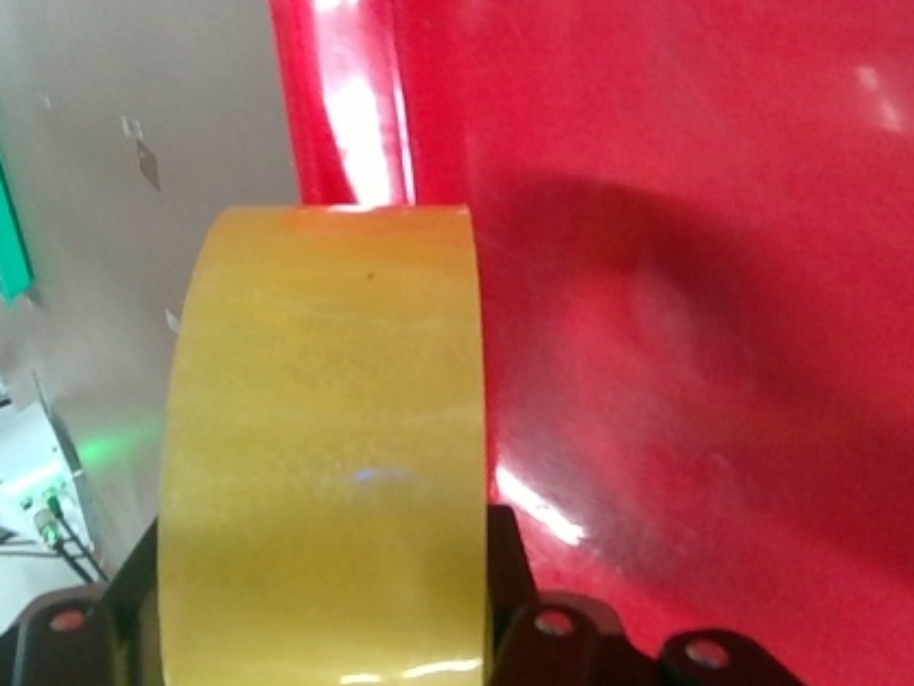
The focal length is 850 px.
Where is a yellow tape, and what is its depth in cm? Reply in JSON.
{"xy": [322, 483], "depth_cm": 12.0}
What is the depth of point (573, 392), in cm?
22.9
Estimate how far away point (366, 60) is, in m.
0.249
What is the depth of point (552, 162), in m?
0.210
